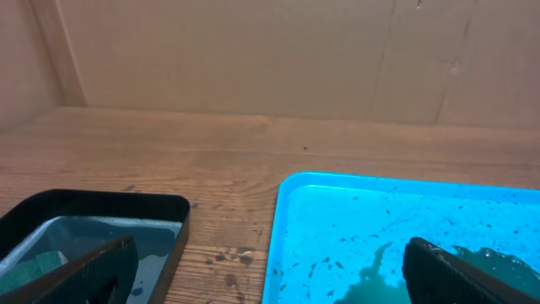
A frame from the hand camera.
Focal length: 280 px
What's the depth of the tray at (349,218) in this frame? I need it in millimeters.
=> around 336 mm
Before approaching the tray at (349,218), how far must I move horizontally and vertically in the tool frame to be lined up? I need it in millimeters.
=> right by 98 mm and down by 148 mm
